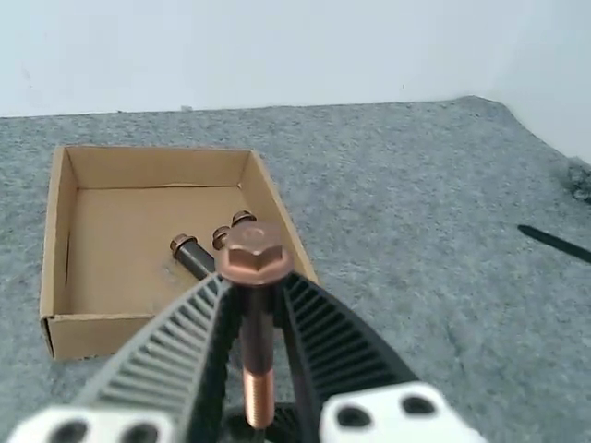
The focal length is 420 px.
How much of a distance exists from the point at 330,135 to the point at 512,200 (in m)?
0.217

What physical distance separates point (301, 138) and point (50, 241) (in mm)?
298

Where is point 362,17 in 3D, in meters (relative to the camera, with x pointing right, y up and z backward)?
(0.081, 0.248, -0.503)

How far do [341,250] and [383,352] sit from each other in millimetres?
259

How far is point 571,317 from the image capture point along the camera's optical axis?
33.8 centimetres

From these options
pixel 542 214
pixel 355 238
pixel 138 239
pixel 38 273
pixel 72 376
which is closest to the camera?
pixel 72 376

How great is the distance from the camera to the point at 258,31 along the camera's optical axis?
1.485 feet

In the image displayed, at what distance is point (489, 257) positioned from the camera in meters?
0.377

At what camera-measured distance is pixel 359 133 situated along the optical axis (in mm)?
511

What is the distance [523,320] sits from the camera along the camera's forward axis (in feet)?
1.063

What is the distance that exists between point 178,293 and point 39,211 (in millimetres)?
126

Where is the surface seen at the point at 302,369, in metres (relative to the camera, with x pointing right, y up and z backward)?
(0.002, -0.030, -0.086)

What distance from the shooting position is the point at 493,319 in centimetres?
31.5

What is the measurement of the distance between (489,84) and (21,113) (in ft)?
2.229

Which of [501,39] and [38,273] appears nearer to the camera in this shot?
[38,273]

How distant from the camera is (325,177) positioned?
0.422 m

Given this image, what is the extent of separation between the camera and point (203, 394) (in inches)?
3.11

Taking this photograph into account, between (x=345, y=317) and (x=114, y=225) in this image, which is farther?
(x=114, y=225)

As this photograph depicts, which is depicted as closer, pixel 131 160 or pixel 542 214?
pixel 131 160

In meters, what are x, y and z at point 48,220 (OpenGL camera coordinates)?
(-0.143, 0.002, -0.242)

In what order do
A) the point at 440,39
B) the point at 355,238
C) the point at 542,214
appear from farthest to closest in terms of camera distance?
1. the point at 440,39
2. the point at 542,214
3. the point at 355,238

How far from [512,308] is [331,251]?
0.493 feet

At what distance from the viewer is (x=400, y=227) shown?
1.260ft
